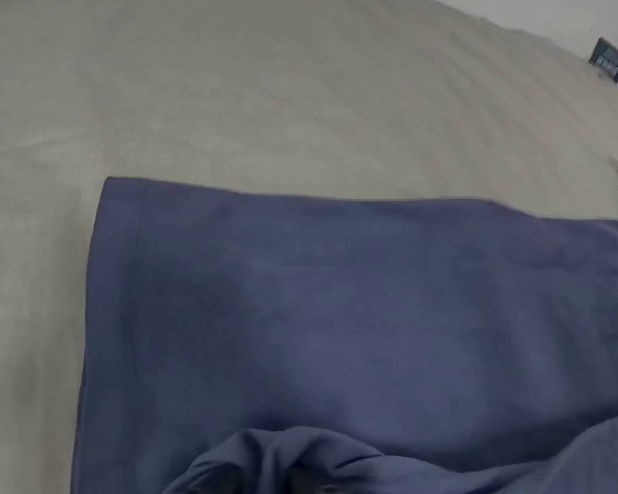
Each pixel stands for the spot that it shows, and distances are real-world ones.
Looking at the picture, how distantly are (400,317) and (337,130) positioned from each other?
0.129 m

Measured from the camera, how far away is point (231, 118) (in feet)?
0.699

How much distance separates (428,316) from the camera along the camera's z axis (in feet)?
0.492

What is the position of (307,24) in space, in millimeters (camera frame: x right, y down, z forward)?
(4, -242, 359)

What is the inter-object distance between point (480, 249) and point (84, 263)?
188mm

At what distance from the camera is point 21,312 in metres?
0.116

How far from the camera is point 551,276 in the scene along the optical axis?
0.606ft

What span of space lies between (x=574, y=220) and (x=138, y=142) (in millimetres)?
290

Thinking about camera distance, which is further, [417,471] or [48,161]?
[48,161]

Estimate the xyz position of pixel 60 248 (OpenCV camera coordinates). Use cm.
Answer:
(-10.7, -0.3, 13.7)

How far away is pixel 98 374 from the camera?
0.107 m

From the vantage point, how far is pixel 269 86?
24.6 centimetres

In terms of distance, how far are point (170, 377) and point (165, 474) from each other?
0.108ft

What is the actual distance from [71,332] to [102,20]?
366mm

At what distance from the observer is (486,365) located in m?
0.142

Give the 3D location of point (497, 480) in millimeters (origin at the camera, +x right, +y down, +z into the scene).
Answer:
(72, 80, 105)

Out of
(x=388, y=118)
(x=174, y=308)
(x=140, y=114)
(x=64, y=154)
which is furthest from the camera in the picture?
(x=388, y=118)

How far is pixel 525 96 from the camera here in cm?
38.7

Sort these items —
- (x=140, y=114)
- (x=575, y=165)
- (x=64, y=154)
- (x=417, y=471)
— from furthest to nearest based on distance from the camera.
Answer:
(x=575, y=165), (x=140, y=114), (x=64, y=154), (x=417, y=471)

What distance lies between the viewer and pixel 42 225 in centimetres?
14.2

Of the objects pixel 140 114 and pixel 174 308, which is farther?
pixel 140 114

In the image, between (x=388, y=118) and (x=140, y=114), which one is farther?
(x=388, y=118)

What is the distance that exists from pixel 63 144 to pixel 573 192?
1.220ft
